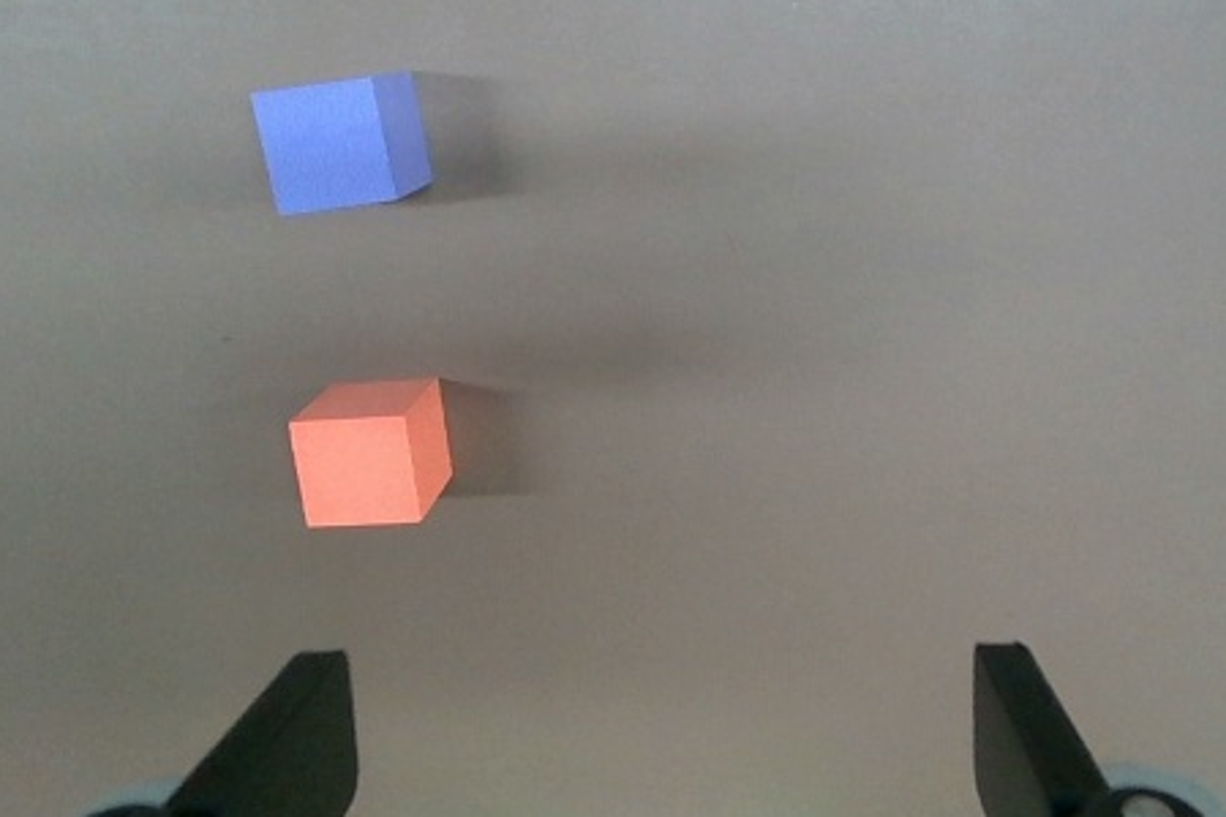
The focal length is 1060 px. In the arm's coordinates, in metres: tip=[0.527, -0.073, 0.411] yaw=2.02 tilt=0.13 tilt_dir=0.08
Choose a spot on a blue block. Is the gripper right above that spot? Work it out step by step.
Blue block: pixel (341, 142)
Going straight down, the gripper lands at: (743, 208)
Gap right in the picture ≈ -0.191 m
Gap up in the picture ≈ 0.043 m
Picture right, in the arm's axes = (cos(yaw), sin(yaw)) = (cos(2.02), sin(2.02)) = (-0.434, 0.901)
Picture up, in the arm's axes = (-sin(yaw), cos(yaw)) = (-0.901, -0.434)
Move = gap right * picture right + gap up * picture up = -0.191 * (-0.434, 0.901) + 0.043 * (-0.901, -0.434) = (0.044, -0.191) m
New position = tip + move = (0.527, -0.073) + (0.044, -0.191) = (0.571, -0.264) m
Distance to move = sqrt(0.044^2 + (-0.191)^2) = 0.196 m
Lined up (within 0.02 m)? 0.196 >= 0.02, so no
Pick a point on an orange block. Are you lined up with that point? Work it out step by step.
Orange block: pixel (374, 461)
Going straight down, the gripper lands at: (743, 208)
Gap right in the picture ≈ -0.191 m
Gap up in the picture ≈ -0.123 m
Picture right, in the arm's axes = (cos(yaw), sin(yaw)) = (cos(2.02), sin(2.02)) = (-0.434, 0.901)
Picture up, in the arm's axes = (-sin(yaw), cos(yaw)) = (-0.901, -0.434)
Move = gap right * picture right + gap up * picture up = -0.191 * (-0.434, 0.901) + (-0.123) * (-0.901, -0.434) = (0.194, -0.119) m
New position = tip + move = (0.527, -0.073) + (0.194, -0.119) = (0.721, -0.192) m
Distance to move = sqrt(0.194^2 + (-0.119)^2) = 0.228 m
Lined up (within 0.02 m)? 0.228 >= 0.02, so no
